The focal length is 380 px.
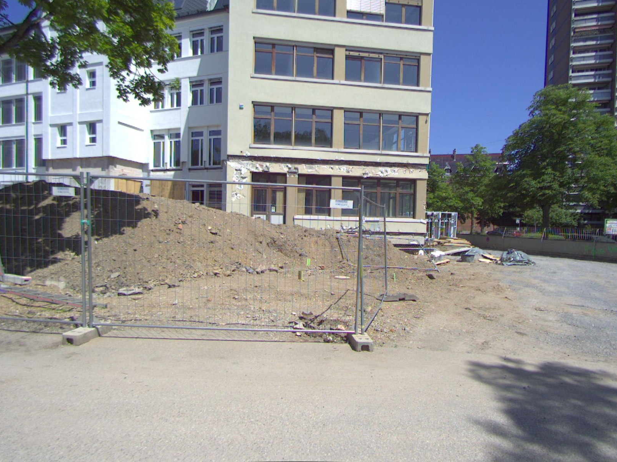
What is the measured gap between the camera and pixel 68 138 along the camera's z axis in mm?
29757

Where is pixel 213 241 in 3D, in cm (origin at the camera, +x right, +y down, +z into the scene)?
(-289, 33, 1150)

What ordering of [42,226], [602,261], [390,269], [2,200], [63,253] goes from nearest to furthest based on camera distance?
1. [63,253]
2. [42,226]
3. [2,200]
4. [390,269]
5. [602,261]

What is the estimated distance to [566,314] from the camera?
7.41 m

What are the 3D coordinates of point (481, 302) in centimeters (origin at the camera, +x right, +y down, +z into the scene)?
(362, 144, 807)

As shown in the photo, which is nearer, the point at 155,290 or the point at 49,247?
the point at 155,290

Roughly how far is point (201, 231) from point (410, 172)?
698 inches

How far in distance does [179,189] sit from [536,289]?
2686 centimetres

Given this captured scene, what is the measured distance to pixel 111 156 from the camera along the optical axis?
29.1 metres

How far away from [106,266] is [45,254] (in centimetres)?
145

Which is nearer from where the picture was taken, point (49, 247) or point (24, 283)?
point (24, 283)

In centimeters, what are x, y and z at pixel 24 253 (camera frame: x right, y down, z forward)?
(-664, 50, 869)

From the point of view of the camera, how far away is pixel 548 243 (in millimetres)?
26553

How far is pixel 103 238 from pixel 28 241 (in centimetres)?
164

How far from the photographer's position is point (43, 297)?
238 inches

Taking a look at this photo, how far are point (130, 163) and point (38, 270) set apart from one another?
2513 cm

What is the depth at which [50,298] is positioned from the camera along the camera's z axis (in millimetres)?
6147

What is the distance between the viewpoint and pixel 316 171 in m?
24.4

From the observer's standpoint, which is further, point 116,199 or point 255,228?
point 255,228

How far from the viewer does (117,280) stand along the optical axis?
8.61 metres

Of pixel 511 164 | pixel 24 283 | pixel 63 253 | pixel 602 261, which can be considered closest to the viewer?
pixel 24 283

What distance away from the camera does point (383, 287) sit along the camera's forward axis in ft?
29.2

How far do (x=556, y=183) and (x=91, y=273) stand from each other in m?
33.9
